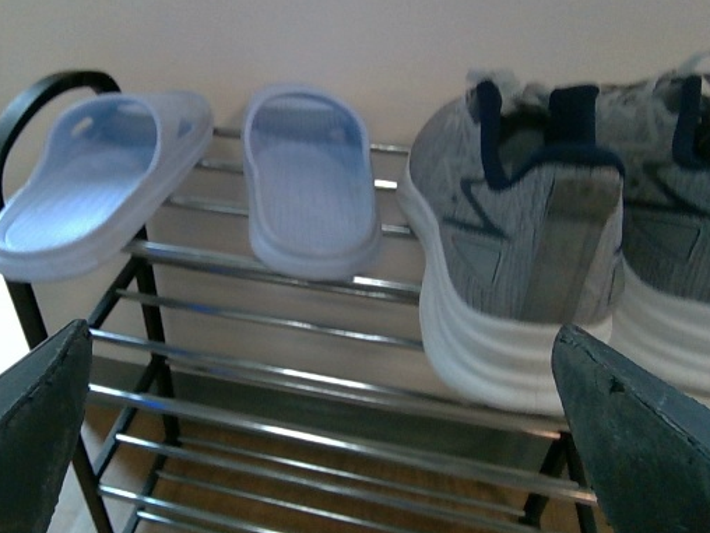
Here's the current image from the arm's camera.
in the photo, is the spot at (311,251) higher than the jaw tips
Yes.
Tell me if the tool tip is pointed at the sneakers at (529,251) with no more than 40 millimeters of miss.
No
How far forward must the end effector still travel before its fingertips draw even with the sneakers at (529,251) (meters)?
The axial distance from the jaws to the sneakers at (529,251) is 0.109 meters.
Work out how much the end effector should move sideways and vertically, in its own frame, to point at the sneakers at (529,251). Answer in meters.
In the end effector's frame, pointing the fingers straight at the sneakers at (529,251) calls for a shift of 0.092 meters to the right and 0.054 meters down.
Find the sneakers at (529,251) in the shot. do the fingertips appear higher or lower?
In the shot, the fingertips appear lower than the sneakers at (529,251).
